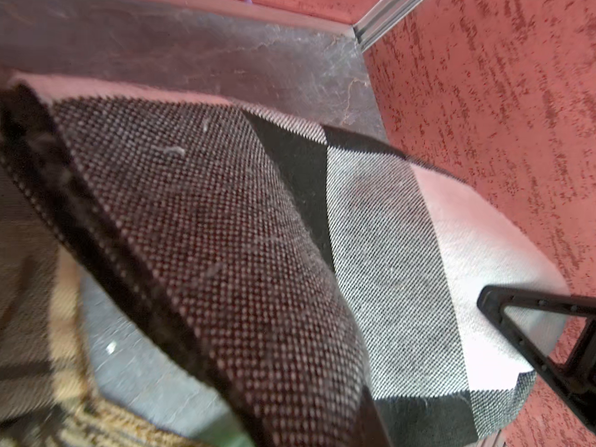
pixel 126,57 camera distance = 30.5 cm
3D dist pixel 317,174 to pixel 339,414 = 14.4 cm
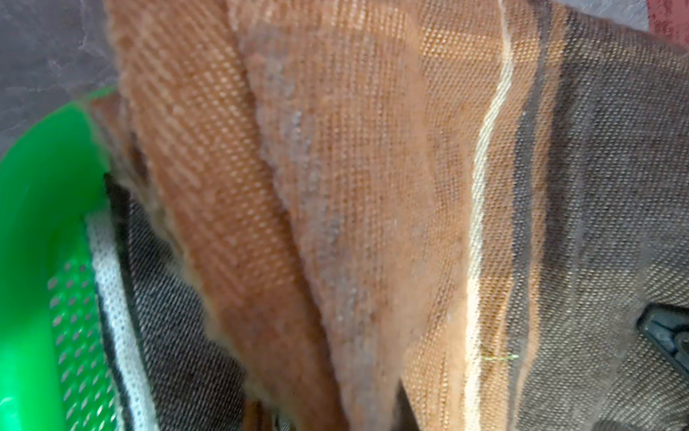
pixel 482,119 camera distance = 13.3 cm
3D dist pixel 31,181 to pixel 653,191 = 25.1 cm
